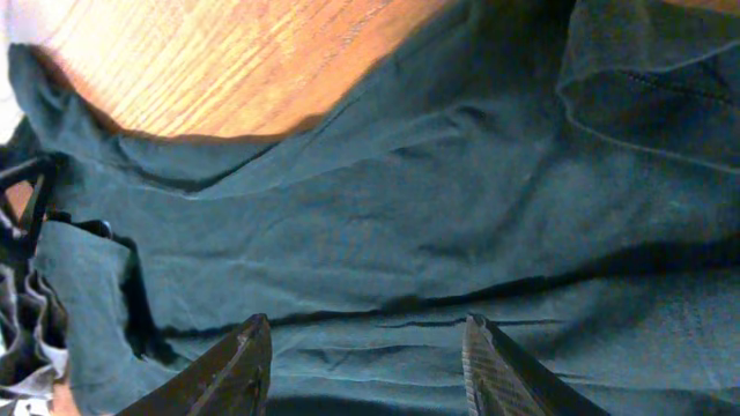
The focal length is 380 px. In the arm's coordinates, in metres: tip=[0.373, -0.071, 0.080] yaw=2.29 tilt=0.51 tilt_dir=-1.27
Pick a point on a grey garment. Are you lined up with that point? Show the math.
Grey garment: pixel (507, 188)
Where the gripper would land: (457, 243)
Error right in the image ≈ 0.020 m
Error up in the image ≈ 0.028 m
Image right, in the arm's axes = (cos(yaw), sin(yaw)) = (cos(2.29), sin(2.29)) = (-0.659, 0.752)
Image up, in the arm's axes = (-sin(yaw), cos(yaw)) = (-0.752, -0.659)
Move = error right * image right + error up * image up = 0.020 * (-0.659, 0.752) + 0.028 * (-0.752, -0.659) = (-0.034, -0.003) m
Target = tip + move = (0.373, -0.071) + (-0.034, -0.003) = (0.339, -0.074) m
Distance to move = sqrt((-0.034)^2 + (-0.003)^2) = 0.034 m
Lined up (within 0.02 m)? 0.034 >= 0.02, so no
